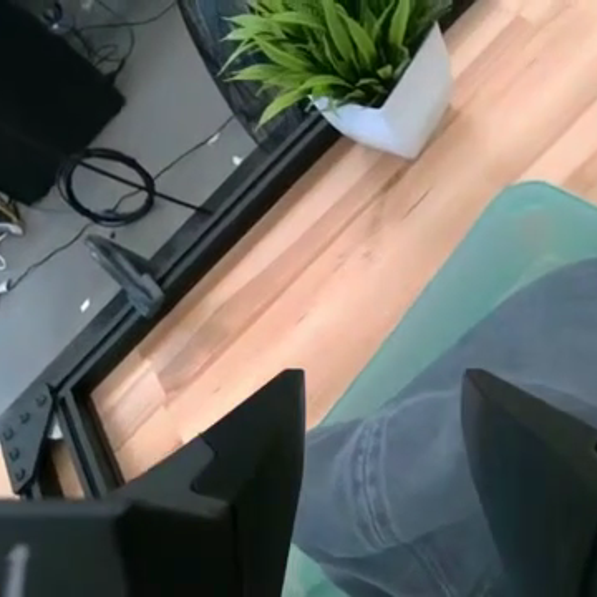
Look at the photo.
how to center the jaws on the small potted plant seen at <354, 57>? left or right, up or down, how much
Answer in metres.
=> 0.002 m left; 0.082 m up
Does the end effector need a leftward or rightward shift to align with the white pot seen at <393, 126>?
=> Right
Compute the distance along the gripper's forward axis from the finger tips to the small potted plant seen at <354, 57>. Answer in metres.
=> 0.221 m
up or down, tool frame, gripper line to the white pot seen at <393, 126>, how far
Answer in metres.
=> 0.045 m up
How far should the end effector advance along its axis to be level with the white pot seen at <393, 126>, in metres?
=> 0.249 m
